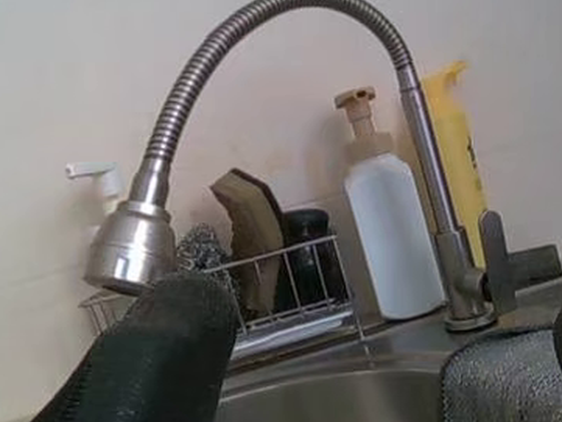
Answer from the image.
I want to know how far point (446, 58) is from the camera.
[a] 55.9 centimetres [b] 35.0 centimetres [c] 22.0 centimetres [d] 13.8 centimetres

[a] 55.9 centimetres

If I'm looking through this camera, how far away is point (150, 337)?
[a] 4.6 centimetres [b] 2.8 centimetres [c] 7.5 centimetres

[c] 7.5 centimetres

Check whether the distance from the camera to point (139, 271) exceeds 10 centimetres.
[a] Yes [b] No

[a] Yes

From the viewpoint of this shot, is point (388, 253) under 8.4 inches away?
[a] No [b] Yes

[a] No

